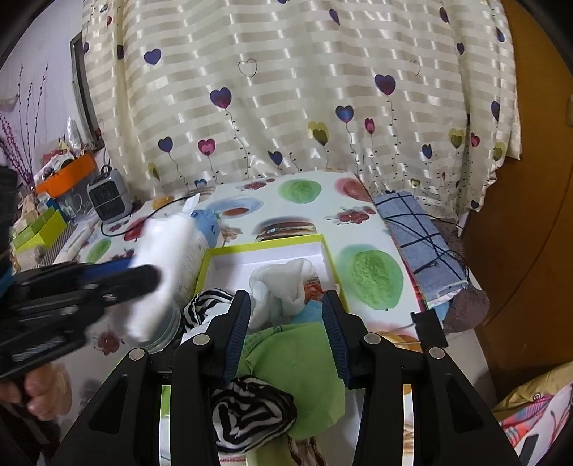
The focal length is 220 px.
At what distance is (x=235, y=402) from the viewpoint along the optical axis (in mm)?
106

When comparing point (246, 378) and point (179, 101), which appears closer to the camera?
point (246, 378)

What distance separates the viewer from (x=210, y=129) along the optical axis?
55.0cm

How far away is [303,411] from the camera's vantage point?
4.17 inches

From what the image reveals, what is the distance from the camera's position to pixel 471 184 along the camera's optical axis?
577 mm

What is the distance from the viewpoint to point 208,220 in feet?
0.960

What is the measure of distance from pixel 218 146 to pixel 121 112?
331 millimetres

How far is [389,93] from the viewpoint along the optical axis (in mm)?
489

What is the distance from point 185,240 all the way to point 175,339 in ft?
0.347

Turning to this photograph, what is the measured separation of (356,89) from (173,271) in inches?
22.57

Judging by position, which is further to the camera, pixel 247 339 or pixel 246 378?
pixel 247 339

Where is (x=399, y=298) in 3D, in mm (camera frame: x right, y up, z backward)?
(129, -74, -222)

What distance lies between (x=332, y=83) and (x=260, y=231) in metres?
0.414

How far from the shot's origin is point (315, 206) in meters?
0.385

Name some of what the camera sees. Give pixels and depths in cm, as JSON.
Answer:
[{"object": "green cloth", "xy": [299, 363], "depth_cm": 13.3}, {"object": "black-and-white striped sock", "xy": [249, 414], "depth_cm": 10.1}, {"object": "fruit-and-burger tablecloth", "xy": [296, 192], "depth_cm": 43.6}, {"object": "crumpled white cloth", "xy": [282, 287], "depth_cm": 17.5}, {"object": "folded blue checked cloth", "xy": [419, 244], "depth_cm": 51.6}]

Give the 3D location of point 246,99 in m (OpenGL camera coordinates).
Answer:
(-0.102, 0.348, -0.499)

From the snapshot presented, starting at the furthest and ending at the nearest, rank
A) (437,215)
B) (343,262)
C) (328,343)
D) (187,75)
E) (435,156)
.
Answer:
(437,215) → (435,156) → (187,75) → (343,262) → (328,343)

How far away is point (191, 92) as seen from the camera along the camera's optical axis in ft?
1.570
